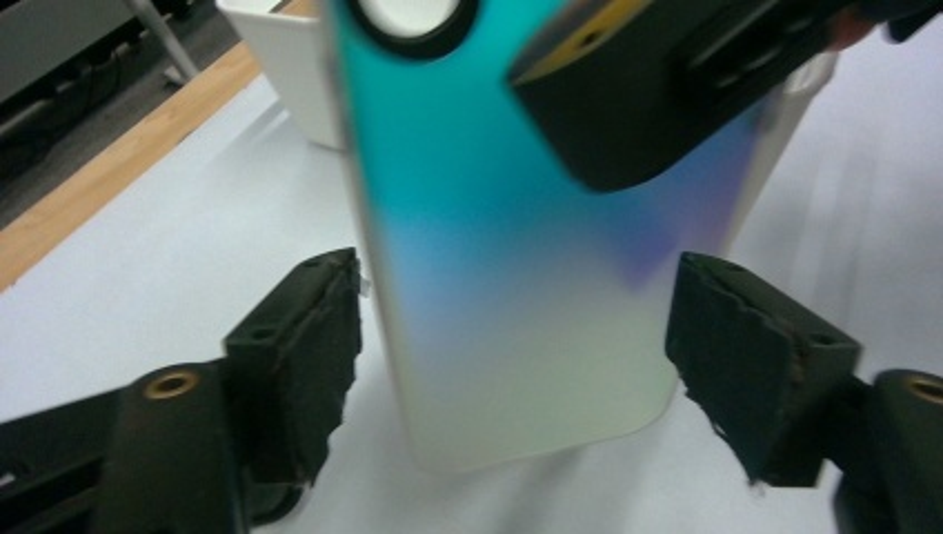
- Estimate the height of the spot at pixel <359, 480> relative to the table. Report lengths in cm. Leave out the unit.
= 0.0
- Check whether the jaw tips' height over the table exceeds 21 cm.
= No
